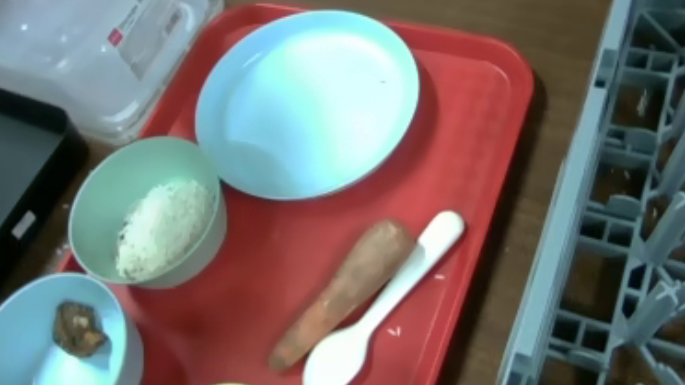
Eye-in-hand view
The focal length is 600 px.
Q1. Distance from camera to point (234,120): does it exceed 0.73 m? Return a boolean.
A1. false

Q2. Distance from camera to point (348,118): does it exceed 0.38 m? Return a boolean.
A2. true

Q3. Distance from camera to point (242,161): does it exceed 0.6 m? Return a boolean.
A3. false

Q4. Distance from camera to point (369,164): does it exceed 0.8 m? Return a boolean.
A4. false

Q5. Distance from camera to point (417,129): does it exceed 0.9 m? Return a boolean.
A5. false

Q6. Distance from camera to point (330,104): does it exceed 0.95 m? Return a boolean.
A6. false

